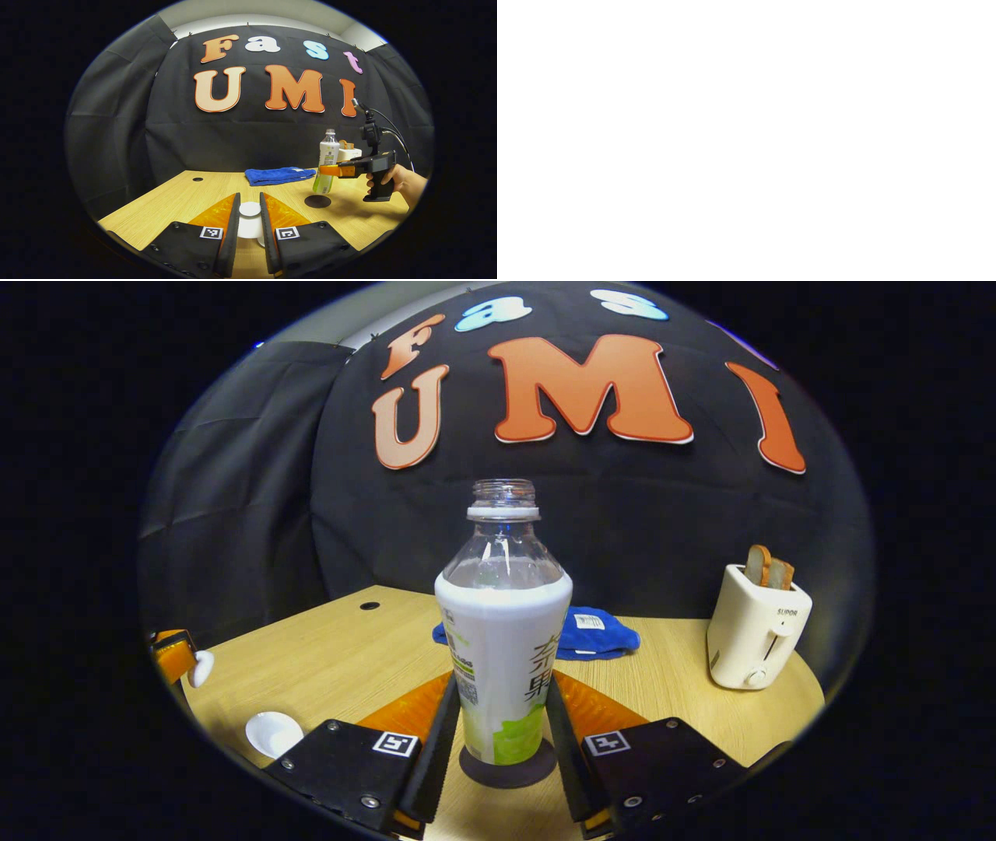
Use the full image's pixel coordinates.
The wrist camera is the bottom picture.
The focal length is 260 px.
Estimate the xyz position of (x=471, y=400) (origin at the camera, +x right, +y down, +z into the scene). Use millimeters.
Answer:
(-54, -388, 400)

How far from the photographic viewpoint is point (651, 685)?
0.829 feet

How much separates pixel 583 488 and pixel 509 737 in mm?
410

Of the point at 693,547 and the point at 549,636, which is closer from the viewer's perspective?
the point at 549,636

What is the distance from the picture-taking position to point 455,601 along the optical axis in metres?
0.084

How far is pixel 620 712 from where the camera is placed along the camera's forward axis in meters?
0.083

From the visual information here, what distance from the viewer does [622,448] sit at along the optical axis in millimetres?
336

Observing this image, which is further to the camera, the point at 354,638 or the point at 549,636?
the point at 354,638

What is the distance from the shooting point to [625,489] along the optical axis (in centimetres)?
36.4

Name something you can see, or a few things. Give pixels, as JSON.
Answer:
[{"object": "dark round coaster", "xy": [507, 771]}, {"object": "white toaster", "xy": [754, 630]}, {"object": "water bottle", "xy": [504, 630]}, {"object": "open white teacup", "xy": [274, 731]}]

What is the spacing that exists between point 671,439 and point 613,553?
262 mm

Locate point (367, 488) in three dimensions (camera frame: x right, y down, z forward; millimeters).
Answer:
(-359, -245, 581)

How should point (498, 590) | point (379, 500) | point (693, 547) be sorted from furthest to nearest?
point (379, 500)
point (693, 547)
point (498, 590)

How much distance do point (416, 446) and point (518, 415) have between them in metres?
0.254

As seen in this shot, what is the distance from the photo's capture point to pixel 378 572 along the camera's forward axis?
0.672 metres

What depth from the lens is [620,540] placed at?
1.315ft

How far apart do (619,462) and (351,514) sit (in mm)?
702

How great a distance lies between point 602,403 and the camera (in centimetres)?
30.4
